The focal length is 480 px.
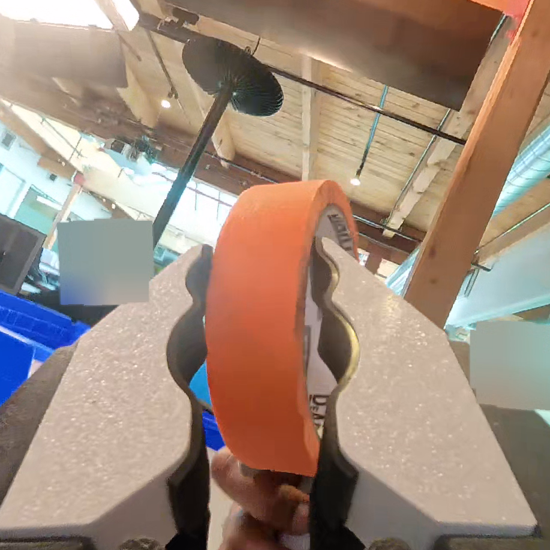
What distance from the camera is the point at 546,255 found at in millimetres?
4350

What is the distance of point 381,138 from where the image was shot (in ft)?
16.11

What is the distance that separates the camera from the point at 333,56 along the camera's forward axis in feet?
7.61

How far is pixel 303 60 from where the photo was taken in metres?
3.83

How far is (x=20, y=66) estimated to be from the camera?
77.5cm

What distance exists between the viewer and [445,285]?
1863mm

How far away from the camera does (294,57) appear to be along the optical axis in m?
4.13

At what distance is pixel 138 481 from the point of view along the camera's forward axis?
0.218 feet

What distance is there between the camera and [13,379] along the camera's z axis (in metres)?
0.30
